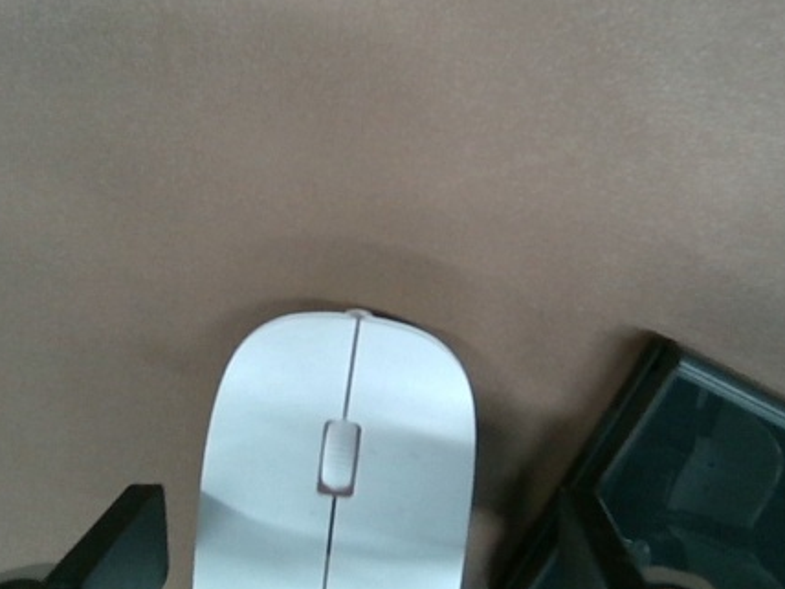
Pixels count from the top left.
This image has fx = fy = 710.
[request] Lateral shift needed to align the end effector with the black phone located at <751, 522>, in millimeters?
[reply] right: 83 mm
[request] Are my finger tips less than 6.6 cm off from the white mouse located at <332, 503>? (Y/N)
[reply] Y
